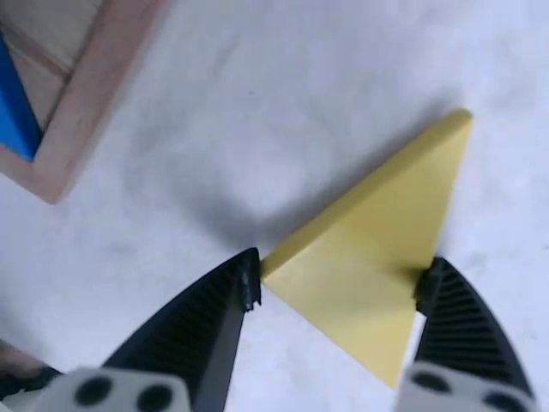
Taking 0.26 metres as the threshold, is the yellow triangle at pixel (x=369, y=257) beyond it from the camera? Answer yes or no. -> No
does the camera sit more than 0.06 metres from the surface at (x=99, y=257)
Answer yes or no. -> Yes
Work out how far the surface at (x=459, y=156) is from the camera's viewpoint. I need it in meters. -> 0.110 metres
